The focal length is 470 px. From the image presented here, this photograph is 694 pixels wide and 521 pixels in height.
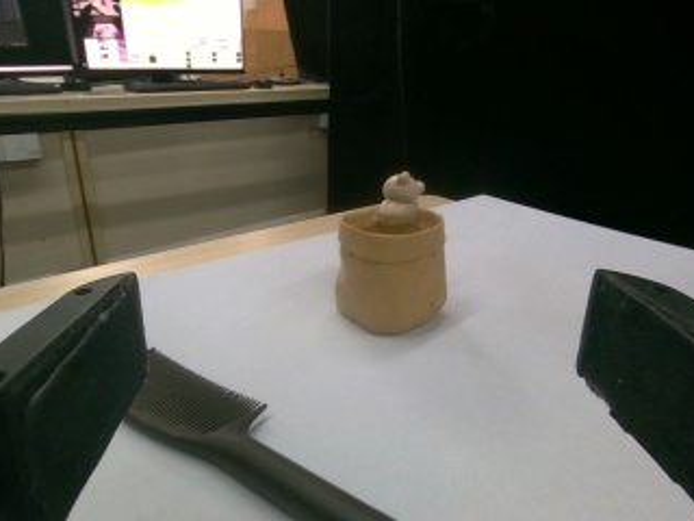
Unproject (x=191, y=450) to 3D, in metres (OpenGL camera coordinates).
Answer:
(-0.077, -0.094, -0.227)

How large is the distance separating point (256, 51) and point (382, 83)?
856 millimetres

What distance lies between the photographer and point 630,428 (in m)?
0.082

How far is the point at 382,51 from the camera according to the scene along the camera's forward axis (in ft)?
4.364

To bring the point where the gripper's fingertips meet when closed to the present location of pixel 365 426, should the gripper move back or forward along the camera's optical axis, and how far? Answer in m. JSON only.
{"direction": "forward", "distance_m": 0.146}

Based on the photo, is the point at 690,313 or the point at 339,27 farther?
the point at 339,27

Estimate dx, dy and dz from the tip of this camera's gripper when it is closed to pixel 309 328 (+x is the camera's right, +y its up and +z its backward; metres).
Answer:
(-0.030, -0.043, -0.232)

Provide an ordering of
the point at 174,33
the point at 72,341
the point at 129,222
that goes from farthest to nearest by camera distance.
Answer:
the point at 174,33 > the point at 129,222 > the point at 72,341

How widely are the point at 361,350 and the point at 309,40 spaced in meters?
1.905

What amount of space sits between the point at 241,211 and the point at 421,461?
1.546 meters

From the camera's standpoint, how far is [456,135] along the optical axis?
120.6 centimetres

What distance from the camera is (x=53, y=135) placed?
1203mm

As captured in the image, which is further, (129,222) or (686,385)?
(129,222)

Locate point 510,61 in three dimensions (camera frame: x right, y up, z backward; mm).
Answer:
(353, 431, -1044)

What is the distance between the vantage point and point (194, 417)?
24.5 cm

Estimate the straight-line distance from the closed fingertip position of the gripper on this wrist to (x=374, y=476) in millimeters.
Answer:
151

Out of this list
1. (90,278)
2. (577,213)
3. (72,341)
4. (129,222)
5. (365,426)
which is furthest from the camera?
(129,222)

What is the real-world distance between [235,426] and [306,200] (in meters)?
1.678

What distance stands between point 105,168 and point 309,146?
29.23 inches

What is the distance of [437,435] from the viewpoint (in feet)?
0.841

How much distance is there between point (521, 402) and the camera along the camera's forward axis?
285 millimetres

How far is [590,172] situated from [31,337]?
1031mm

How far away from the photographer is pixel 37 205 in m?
1.235

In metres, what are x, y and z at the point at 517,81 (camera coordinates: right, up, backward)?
(0.364, 0.386, -1.037)

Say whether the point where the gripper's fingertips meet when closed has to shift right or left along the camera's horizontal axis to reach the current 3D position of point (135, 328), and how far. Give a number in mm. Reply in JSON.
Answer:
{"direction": "left", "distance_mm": 42}

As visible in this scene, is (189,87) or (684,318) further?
(189,87)

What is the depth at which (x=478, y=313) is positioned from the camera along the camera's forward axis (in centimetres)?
38.0
